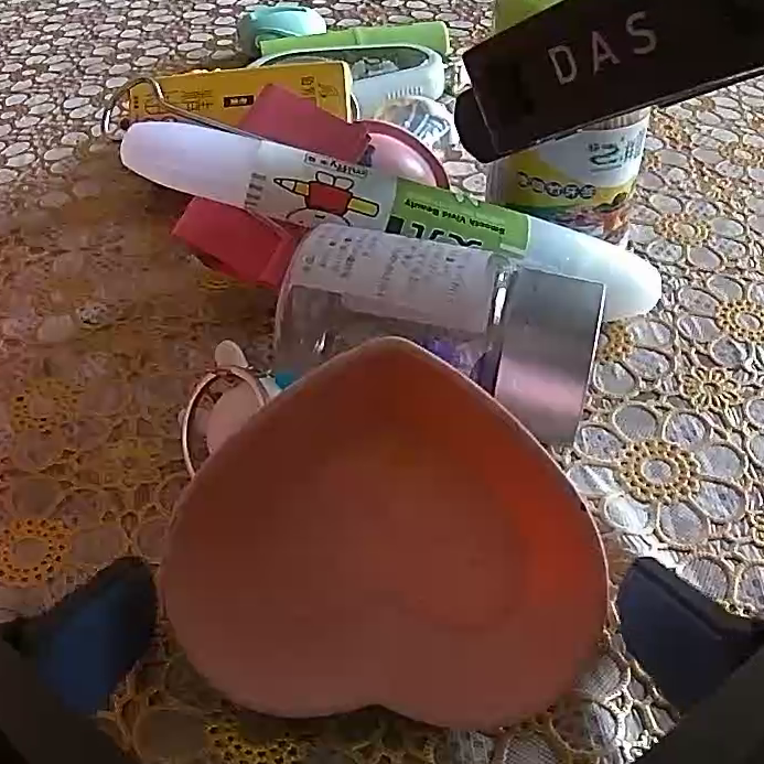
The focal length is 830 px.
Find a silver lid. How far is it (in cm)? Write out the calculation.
Location: (552, 315)
Edge pixels: (500, 348), (592, 367)
Size in pixels = √((592 - 500)² + (367 - 348)²) = 94 px
Physical size ≈ 1.9 cm
Distance = focal length × physical size / size in pixels = 830 × 1.9 / 94 = 16.8 cm
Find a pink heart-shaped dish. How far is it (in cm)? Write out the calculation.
Location: (382, 544)
Edge pixels: (243, 428), (522, 716)
Size in pixels = √((522 - 243)² + (716 - 428)²) = 401 px
Physical size ≈ 6.2 cm
Distance = focal length × physical size / size in pixels = 830 × 6.2 / 401 = 12.8 cm
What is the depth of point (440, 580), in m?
0.122
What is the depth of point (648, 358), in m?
0.207
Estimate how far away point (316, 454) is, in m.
0.124
